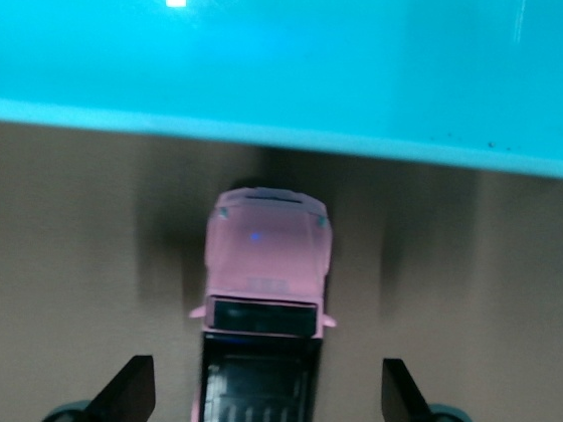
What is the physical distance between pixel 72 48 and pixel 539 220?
231 mm

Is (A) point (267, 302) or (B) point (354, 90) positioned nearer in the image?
(A) point (267, 302)

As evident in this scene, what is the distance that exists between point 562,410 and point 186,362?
0.202 metres

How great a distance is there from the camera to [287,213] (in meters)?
0.154

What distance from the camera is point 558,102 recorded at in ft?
0.595

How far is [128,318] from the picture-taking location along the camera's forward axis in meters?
0.187

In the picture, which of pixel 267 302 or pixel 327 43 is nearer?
pixel 267 302

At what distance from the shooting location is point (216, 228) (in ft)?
0.501

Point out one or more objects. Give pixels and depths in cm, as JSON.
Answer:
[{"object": "light pink jeep toy", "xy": [264, 273], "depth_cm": 14.9}]

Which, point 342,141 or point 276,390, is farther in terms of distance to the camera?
point 342,141

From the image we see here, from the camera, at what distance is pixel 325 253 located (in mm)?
158

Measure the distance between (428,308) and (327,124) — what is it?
4.11 inches

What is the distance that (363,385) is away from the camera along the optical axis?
0.638 feet

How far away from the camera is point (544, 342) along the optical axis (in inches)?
7.67

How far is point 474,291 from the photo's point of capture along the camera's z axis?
19.0 cm

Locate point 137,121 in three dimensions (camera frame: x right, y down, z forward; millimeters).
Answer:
(-64, -40, 176)

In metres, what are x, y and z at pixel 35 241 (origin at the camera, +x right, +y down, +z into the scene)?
(-0.113, 0.014, 0.181)

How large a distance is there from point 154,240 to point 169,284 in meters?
0.022
